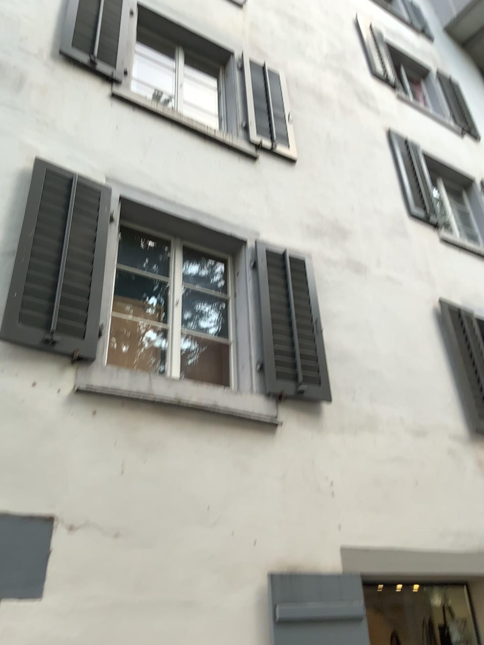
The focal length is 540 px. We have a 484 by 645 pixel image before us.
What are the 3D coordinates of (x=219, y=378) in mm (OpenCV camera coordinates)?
(-179, 431, 4066)

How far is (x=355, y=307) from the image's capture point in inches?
190

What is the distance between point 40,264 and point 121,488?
1410 mm

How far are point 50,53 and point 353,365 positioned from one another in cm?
346

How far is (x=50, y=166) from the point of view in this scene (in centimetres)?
369

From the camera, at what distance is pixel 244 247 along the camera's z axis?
14.5ft

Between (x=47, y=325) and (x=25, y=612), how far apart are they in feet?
4.84

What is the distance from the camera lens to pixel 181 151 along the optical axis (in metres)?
4.60

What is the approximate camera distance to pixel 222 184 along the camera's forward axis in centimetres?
467

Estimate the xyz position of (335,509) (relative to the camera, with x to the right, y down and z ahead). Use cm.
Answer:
(62, 127, 364)

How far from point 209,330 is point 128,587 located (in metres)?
1.91

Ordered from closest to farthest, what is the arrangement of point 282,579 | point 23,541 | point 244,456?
point 23,541 < point 282,579 < point 244,456

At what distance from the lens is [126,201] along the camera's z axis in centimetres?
403

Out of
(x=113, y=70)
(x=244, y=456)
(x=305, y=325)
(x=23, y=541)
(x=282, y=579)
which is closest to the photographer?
(x=23, y=541)

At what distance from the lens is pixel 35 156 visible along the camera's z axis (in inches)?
145

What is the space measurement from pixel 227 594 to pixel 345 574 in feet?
2.74

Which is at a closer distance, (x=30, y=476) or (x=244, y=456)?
(x=30, y=476)

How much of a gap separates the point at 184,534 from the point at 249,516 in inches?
17.8

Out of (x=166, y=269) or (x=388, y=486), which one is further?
(x=166, y=269)

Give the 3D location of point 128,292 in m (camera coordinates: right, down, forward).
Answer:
(-0.91, -0.23, 4.29)

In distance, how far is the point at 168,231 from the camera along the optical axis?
4.24 metres

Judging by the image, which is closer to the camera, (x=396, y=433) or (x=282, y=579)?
(x=282, y=579)

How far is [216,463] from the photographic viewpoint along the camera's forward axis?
11.0 ft
